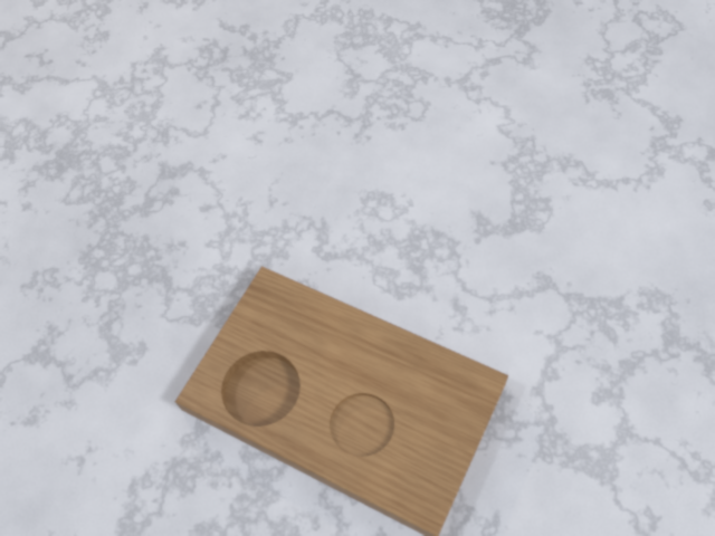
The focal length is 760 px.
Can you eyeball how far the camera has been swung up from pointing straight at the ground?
29°
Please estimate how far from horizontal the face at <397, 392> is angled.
0°
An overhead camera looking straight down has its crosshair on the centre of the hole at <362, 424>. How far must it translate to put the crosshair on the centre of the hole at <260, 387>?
2 inches
